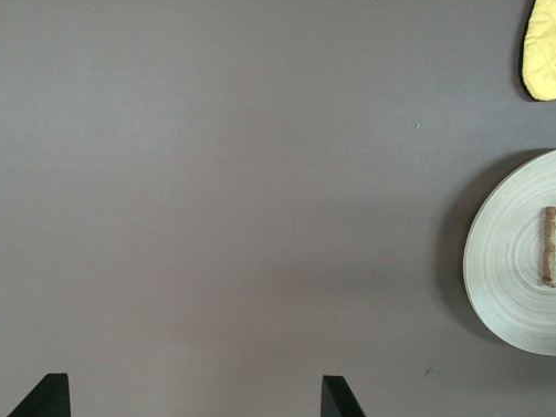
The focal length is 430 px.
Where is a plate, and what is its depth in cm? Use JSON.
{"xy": [526, 312], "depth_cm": 62.8}
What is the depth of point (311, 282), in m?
0.647
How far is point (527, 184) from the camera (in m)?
0.587
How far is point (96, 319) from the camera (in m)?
0.665
